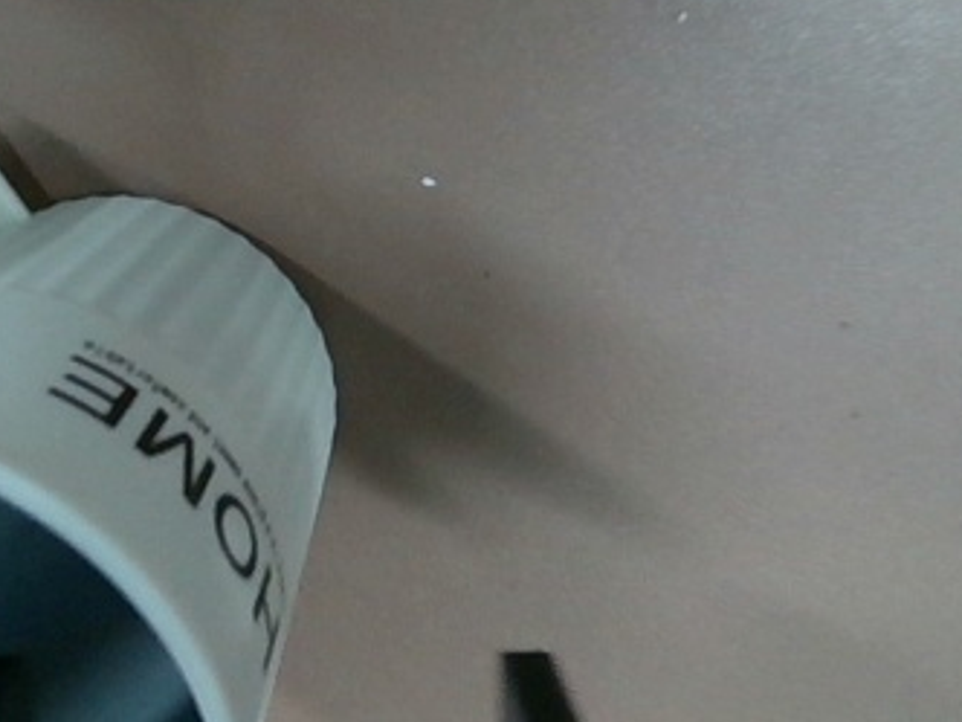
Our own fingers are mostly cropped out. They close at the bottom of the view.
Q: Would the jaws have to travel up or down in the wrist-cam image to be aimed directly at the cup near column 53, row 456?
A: up
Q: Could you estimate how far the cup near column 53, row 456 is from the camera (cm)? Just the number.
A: 12
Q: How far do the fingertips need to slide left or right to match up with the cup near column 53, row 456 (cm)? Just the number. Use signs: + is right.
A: -2
